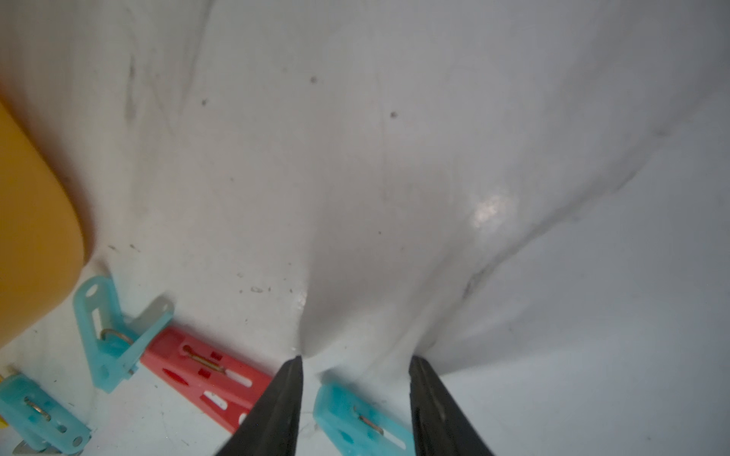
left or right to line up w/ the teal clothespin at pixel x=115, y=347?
left
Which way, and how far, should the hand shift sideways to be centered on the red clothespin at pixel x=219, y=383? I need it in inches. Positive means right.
-2.1
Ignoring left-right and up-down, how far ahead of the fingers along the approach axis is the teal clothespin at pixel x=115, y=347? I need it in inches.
0.4
